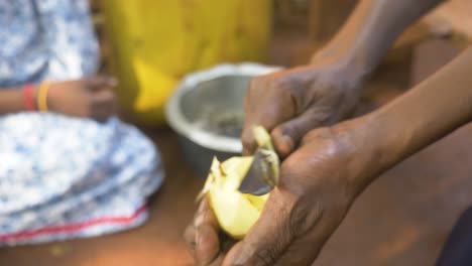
The gold bangle lies at roughly 1.48m from the camera.
